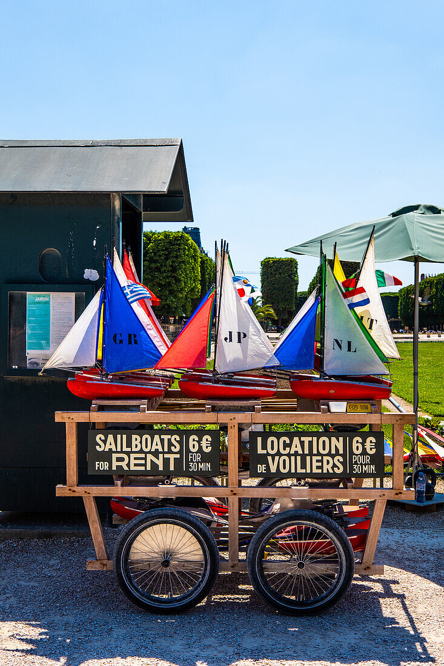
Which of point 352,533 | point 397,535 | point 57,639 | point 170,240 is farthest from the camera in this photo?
point 170,240

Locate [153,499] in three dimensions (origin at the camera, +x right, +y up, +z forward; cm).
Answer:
(-51, -125, 421)

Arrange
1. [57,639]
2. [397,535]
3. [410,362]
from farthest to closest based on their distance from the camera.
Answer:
[410,362] → [397,535] → [57,639]

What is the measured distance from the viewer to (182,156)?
6.41 meters

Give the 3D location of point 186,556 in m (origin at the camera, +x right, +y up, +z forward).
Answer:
(-0.24, -1.47, 3.71)

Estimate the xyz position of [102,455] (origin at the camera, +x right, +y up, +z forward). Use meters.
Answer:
(-0.80, -0.83, 3.79)

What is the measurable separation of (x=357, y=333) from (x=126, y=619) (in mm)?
2502

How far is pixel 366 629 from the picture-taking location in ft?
11.6

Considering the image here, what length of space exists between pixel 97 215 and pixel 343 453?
317 centimetres

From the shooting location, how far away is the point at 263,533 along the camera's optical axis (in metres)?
3.63

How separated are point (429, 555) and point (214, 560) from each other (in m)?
2.14

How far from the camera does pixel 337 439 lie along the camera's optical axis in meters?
3.72

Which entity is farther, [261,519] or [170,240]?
[170,240]

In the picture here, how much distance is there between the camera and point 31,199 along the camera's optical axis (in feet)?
17.4

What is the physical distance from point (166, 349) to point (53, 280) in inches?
62.8

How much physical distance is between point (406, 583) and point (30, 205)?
4.59m

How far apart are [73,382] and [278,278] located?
183 ft

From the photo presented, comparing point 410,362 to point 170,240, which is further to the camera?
point 170,240

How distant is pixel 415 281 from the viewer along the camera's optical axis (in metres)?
6.16

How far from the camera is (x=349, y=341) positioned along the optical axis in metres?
4.14

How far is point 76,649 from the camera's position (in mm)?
3281

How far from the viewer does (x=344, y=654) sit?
3250 millimetres

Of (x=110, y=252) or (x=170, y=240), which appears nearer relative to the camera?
(x=110, y=252)
